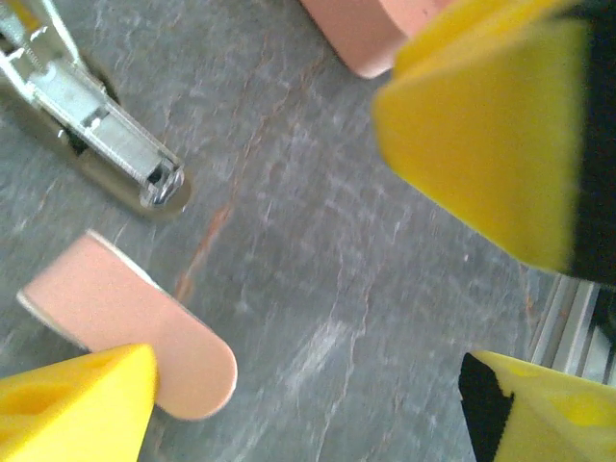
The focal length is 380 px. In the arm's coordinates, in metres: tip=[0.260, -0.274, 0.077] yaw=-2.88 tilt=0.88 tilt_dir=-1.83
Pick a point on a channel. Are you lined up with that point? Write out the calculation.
Channel: at (96, 120)
Spot straight below the gripper: (224, 361)
Error right in the picture ≈ -0.056 m
Error up in the picture ≈ 0.078 m
Picture right, in the arm's axes = (cos(yaw), sin(yaw)) = (cos(-2.88), sin(-2.88)) = (-0.966, -0.259)
Picture up, in the arm's axes = (-sin(yaw), cos(yaw)) = (0.259, -0.966)
Move = error right * picture right + error up * picture up = -0.056 * (-0.966, -0.259) + 0.078 * (0.259, -0.966) = (0.074, -0.061) m
Target = tip + move = (0.260, -0.274) + (0.074, -0.061) = (0.334, -0.335) m
Distance to move = sqrt(0.074^2 + (-0.061)^2) = 0.096 m
Lined up (within 0.02 m)? 0.096 >= 0.02, so no
